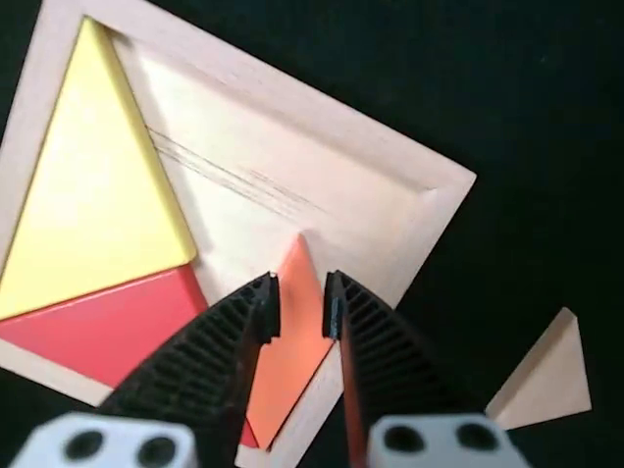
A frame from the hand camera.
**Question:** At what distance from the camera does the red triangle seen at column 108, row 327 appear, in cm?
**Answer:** about 14.7 cm

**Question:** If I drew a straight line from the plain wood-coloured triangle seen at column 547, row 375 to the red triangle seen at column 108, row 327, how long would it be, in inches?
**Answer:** about 5.8 in

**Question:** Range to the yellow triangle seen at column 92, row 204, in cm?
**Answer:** about 13.5 cm

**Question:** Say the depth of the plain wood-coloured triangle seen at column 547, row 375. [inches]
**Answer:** about 6.0 in

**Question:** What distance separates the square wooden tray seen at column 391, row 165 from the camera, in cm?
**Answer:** about 13.5 cm

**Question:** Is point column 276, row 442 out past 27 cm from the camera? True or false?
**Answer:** false

